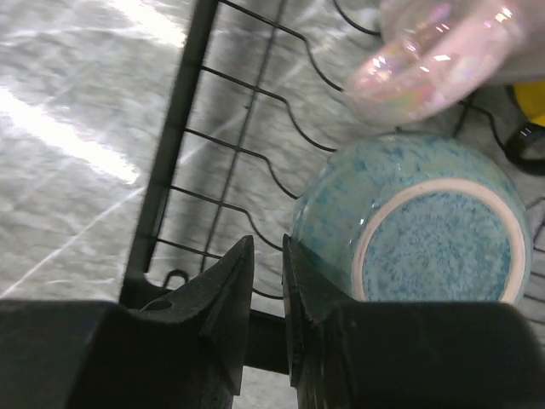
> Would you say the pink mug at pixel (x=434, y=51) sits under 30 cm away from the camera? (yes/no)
Yes.
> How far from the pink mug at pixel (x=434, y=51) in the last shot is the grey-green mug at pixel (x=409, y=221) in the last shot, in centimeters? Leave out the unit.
6.0
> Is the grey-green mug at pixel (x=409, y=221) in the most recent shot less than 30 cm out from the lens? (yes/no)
Yes.
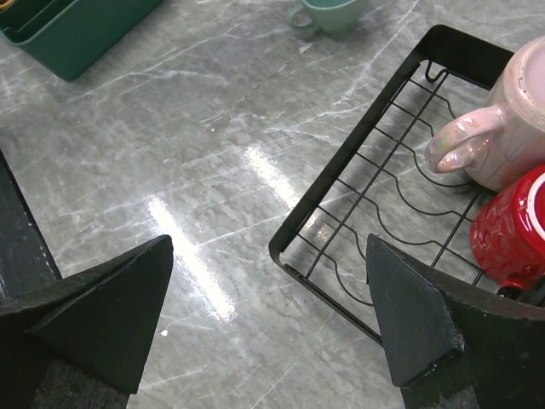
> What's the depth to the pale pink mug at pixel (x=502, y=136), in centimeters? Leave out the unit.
24.7
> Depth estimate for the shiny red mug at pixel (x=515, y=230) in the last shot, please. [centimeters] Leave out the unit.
23.1
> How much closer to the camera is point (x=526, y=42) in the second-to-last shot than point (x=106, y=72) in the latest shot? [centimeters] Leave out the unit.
39.1
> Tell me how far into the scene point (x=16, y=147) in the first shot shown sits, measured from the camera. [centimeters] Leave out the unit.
20.8
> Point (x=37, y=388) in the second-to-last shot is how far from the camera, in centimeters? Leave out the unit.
2.9
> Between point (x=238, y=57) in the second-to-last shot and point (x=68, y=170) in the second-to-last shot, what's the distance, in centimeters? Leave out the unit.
13.1
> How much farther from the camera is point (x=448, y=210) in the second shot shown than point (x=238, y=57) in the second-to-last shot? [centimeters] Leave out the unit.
13.4
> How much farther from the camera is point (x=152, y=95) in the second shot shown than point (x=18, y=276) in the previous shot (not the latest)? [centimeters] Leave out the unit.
23.3
